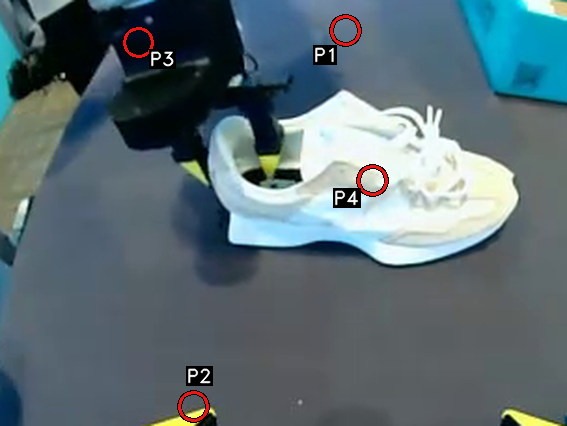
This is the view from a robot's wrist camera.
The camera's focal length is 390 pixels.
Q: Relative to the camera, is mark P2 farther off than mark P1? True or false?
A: False.
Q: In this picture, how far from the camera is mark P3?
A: 0.229 m.
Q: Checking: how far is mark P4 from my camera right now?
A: 0.294 m.
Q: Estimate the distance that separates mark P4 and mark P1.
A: 0.380 m.
